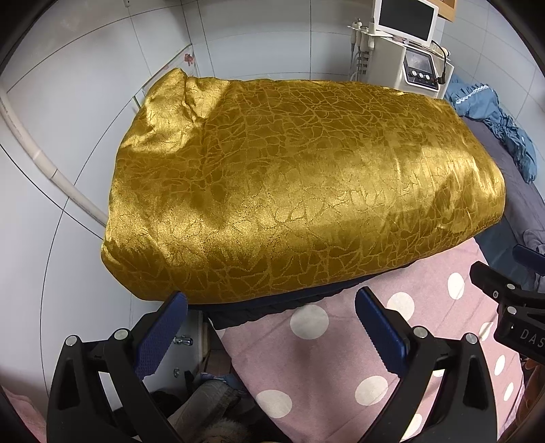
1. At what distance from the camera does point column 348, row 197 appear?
About 13.5 cm
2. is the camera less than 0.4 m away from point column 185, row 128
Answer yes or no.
Yes
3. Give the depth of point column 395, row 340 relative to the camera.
About 6.4 cm
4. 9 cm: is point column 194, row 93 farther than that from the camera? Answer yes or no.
Yes
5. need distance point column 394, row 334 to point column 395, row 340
About 0.3 cm
